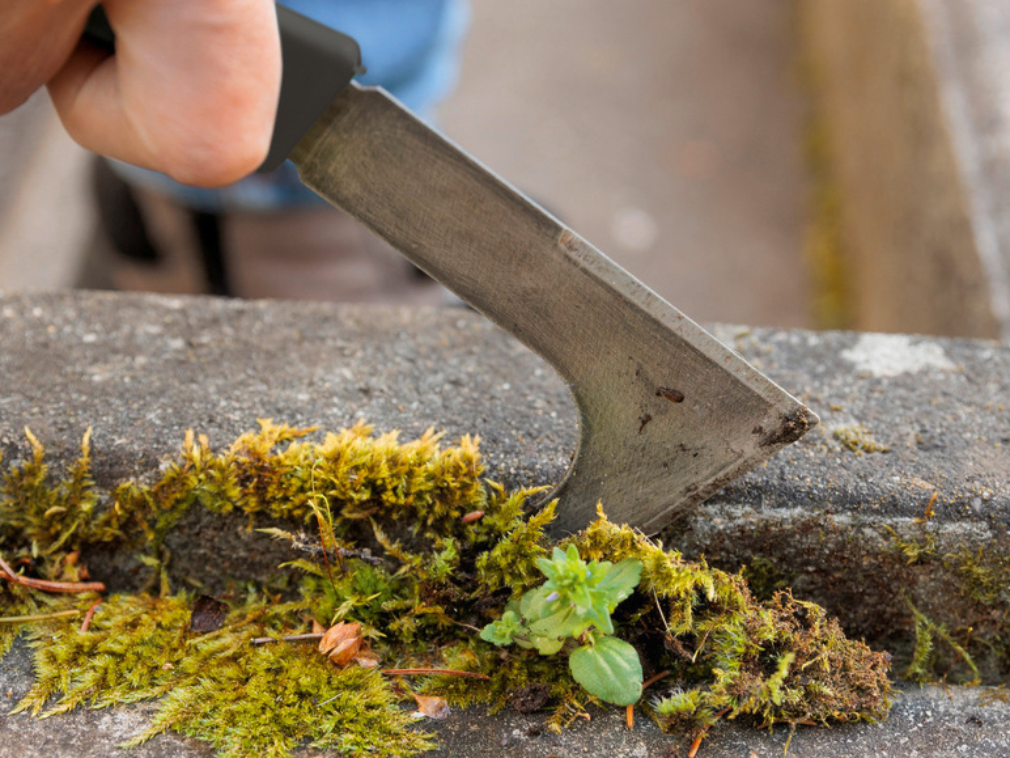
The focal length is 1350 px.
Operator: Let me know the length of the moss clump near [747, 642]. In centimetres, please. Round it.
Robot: about 8 centimetres
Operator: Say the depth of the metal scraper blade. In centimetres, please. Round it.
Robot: about 28 centimetres
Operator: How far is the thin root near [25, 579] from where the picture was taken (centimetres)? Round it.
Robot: about 30 centimetres
